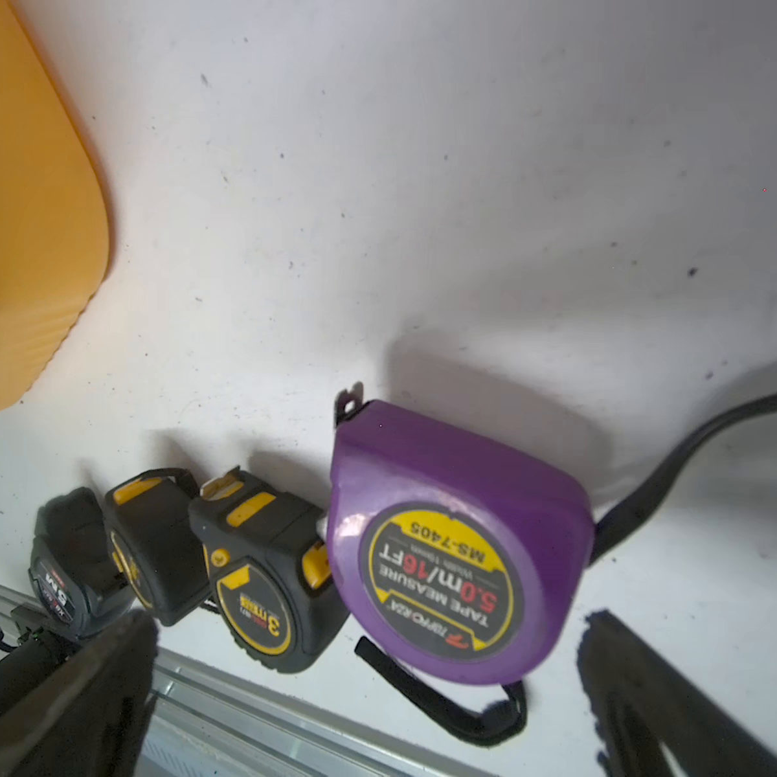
lateral and vertical fingertip move to the purple tape measure at pixel <453, 544>:
Right 22 millimeters, up 8 millimeters.
forward reach from the jaw tips to the purple tape measure at pixel <453, 544>:
16 millimeters.
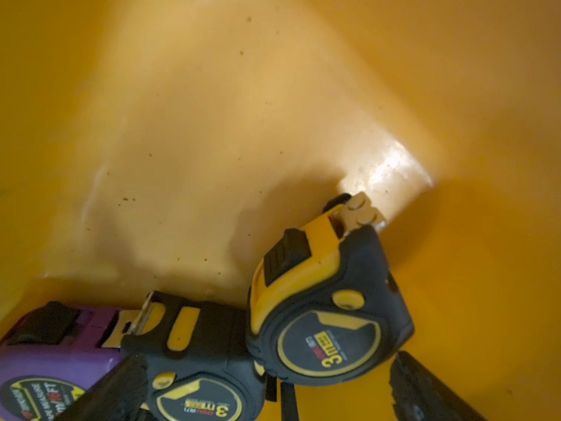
lateral and vertical fingertip move to the purple tape measure at pixel <42, 373>:
Left 98 millimeters, down 15 millimeters.
forward reach from the jaw tips to the purple tape measure at pixel <42, 373>:
7 millimeters.
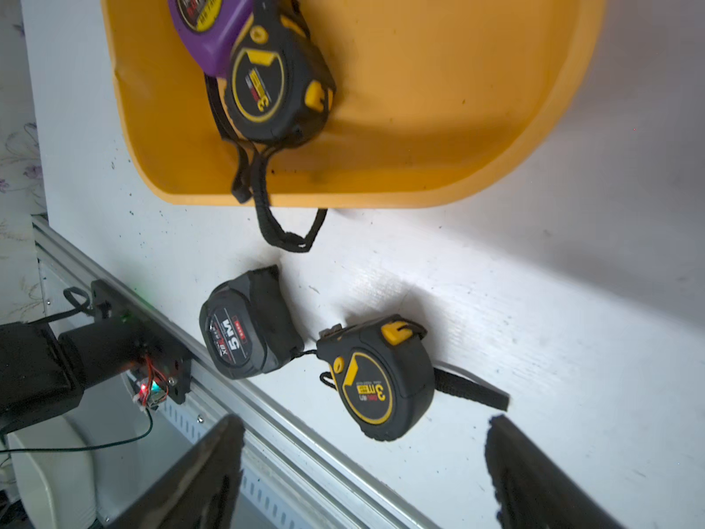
forward reach from the jaw tips to the black tape measure at pixel <244, 329>:
105 millimeters.
